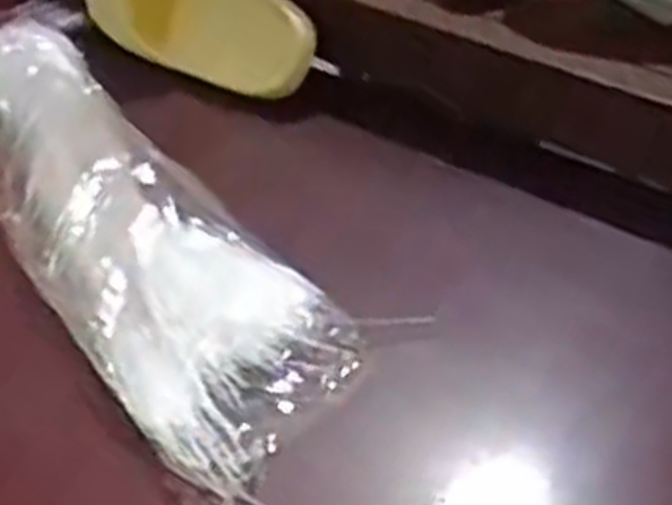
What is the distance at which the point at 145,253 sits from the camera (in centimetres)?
63.1

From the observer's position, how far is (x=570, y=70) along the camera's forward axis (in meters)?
0.702

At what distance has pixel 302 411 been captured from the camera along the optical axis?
572 mm

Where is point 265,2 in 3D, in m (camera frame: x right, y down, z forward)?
(-0.053, -0.191, 0.801)

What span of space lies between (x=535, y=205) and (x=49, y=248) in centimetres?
31.6

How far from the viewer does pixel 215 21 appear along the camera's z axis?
820mm

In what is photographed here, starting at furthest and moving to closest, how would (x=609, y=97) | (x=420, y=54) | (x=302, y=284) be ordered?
(x=420, y=54), (x=609, y=97), (x=302, y=284)

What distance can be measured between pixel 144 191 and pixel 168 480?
224 mm

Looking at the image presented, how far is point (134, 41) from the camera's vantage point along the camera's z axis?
87.7 centimetres

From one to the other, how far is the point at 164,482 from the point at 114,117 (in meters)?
0.321

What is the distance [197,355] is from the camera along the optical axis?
579mm

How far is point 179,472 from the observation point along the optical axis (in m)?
0.533

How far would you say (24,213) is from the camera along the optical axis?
69.7cm

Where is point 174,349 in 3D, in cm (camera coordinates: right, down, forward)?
(-8.9, 5.4, 58.2)

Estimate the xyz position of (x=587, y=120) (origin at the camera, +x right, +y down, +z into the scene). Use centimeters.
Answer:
(18.0, -9.4, 74.0)

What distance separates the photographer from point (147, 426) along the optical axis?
0.551 metres

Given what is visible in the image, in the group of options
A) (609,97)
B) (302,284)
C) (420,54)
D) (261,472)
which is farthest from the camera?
(420,54)

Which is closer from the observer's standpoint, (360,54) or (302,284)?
(302,284)

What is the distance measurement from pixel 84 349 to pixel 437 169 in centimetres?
28.6

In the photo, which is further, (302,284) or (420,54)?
(420,54)

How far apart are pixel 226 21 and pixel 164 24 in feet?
0.193

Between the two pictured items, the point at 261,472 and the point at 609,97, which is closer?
the point at 261,472

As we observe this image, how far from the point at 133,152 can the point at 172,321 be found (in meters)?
0.183
